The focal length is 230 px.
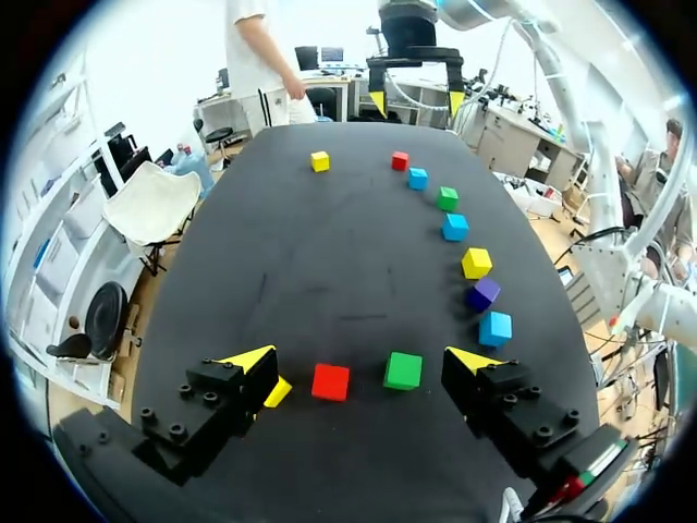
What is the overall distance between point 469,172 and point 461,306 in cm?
38.7

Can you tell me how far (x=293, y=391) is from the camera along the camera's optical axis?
0.662 ft

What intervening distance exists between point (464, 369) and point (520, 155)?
220.5 centimetres

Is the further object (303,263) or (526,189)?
(526,189)

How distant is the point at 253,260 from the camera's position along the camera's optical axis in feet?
0.979

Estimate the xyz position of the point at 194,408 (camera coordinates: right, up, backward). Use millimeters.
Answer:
(-52, -45, -48)

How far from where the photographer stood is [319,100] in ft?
4.200

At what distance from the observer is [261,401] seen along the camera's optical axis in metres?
0.084

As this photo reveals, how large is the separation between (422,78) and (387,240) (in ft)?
9.180

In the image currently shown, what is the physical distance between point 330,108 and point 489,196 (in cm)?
186.1

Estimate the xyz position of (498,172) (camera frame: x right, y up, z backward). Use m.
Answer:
(1.252, 0.845, -1.666)

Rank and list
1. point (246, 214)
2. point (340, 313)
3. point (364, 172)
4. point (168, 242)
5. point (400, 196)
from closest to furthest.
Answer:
point (340, 313) → point (246, 214) → point (400, 196) → point (364, 172) → point (168, 242)

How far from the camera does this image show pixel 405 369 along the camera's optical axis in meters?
0.194

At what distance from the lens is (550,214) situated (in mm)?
1666

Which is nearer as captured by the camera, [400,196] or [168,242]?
[400,196]

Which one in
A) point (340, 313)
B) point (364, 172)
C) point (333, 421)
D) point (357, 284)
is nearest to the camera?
point (333, 421)

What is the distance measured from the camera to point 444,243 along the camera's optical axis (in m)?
0.333

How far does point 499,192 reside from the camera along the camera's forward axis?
44.6 centimetres

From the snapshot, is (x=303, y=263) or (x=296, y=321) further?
(x=303, y=263)

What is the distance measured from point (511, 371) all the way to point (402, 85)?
120.07 inches

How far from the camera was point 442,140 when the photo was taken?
60.9 centimetres

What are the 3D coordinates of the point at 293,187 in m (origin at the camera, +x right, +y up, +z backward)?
(-0.124, 0.149, -0.406)

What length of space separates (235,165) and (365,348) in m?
0.522
